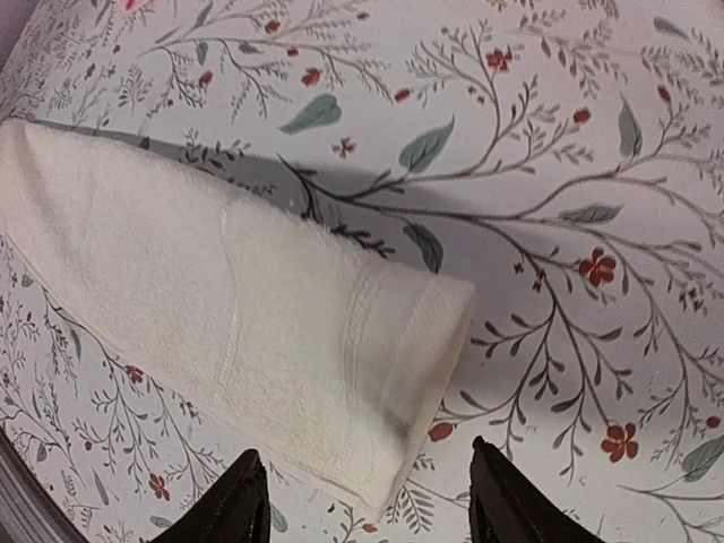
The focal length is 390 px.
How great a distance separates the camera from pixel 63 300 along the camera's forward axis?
0.221 metres

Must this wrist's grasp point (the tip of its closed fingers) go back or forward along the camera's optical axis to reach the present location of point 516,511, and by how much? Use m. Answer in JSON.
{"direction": "back", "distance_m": 0.031}

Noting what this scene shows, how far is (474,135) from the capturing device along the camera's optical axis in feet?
0.522

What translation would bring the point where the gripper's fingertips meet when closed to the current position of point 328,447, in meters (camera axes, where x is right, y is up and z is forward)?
(-0.017, -0.028, 0.068)

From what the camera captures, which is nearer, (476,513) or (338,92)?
(476,513)

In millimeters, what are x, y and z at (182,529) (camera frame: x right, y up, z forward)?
(-34, -49, 55)

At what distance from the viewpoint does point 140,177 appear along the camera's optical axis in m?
0.201

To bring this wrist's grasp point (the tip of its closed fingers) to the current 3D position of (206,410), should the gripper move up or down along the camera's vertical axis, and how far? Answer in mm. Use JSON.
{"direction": "down", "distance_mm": 22}

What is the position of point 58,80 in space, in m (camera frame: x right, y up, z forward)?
(-0.323, 0.199, 0.285)

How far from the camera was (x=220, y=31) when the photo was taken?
213mm

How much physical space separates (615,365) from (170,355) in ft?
0.715

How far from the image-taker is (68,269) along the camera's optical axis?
22.4 cm

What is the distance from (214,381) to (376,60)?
184 millimetres

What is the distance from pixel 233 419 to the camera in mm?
178

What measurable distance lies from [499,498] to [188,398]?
17.2cm

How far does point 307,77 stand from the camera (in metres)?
0.188

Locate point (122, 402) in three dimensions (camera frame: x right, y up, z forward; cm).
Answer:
(-15.4, -8.5, 20.3)

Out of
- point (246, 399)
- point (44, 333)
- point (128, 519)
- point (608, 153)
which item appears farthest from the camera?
point (44, 333)

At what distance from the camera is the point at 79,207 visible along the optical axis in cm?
22.8

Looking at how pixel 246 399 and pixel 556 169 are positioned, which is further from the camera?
pixel 246 399

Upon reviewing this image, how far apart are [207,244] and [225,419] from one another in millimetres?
89

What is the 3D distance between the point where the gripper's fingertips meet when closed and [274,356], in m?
0.089

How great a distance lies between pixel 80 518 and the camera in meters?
0.213

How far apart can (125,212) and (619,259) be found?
0.268 metres

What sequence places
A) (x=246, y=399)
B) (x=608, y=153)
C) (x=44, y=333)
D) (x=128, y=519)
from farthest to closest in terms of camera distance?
(x=44, y=333) > (x=128, y=519) > (x=246, y=399) > (x=608, y=153)

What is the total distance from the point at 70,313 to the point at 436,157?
0.262 metres

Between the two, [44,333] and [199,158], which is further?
[44,333]
